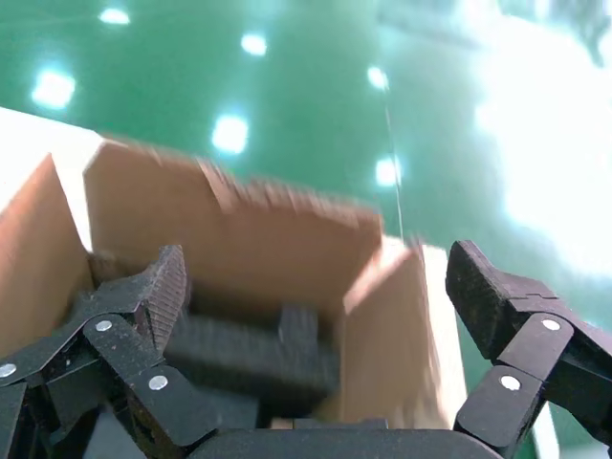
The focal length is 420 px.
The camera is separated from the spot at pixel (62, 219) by 33.3 cm.
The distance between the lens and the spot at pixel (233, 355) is 40.5 cm.
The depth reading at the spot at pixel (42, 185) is 29.0 cm.
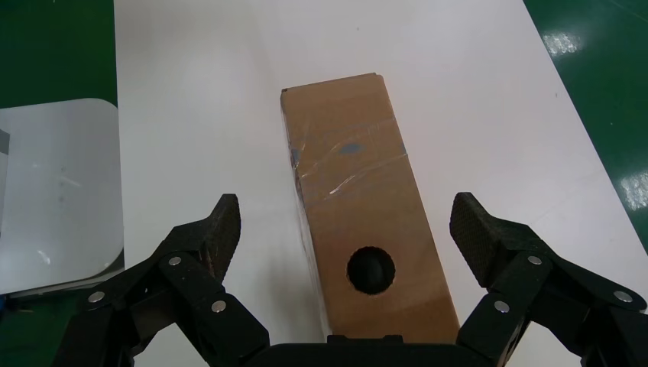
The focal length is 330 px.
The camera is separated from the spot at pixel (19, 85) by 104.1 cm.
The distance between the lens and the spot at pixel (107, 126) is 80.0 cm.
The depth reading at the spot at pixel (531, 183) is 37.8 cm.
